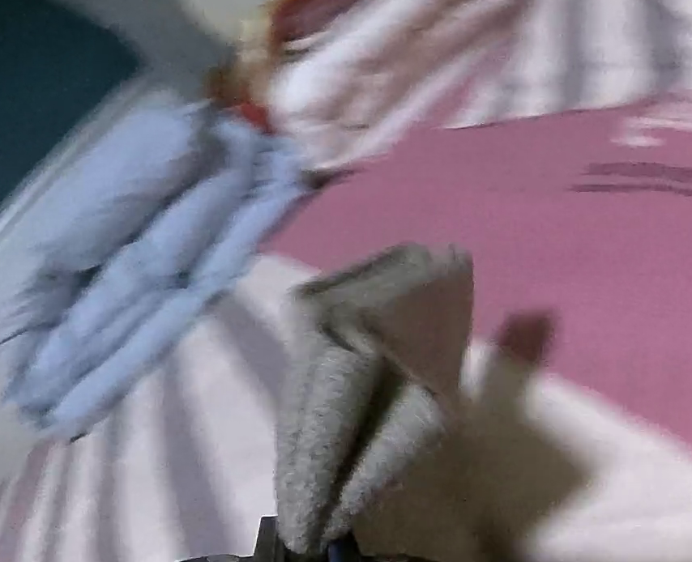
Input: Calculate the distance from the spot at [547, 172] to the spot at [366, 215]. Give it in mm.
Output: 223 millimetres
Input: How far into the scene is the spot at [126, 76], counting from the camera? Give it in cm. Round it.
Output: 164 centimetres
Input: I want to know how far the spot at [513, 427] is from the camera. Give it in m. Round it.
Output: 0.24 metres
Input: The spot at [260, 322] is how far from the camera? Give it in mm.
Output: 565 millimetres
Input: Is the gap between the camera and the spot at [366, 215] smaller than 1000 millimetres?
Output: Yes
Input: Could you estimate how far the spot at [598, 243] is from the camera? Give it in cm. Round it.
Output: 30 centimetres
